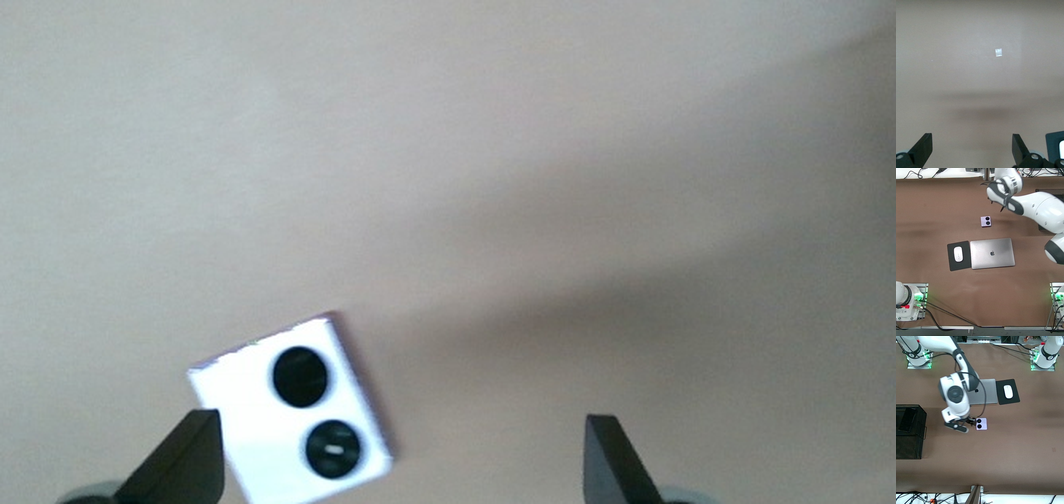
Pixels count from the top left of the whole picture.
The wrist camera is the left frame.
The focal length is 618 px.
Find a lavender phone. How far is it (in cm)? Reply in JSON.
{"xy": [296, 434], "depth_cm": 30.6}
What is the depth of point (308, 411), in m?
0.304
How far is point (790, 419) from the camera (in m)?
0.313
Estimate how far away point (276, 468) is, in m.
0.309
